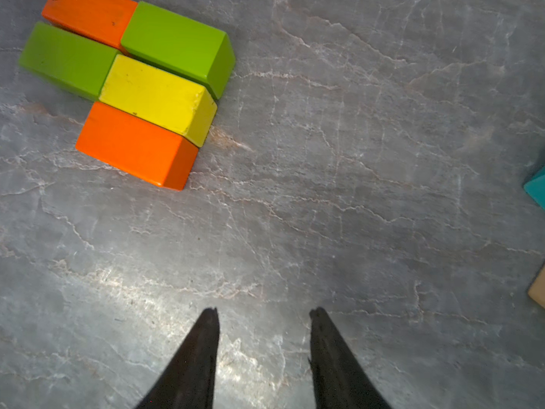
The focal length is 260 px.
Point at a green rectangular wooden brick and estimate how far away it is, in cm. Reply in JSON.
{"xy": [64, 57], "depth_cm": 16.0}
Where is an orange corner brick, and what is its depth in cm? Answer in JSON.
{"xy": [140, 148], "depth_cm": 14.7}
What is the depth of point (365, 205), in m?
0.162
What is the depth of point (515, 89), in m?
0.165
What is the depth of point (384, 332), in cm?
15.1
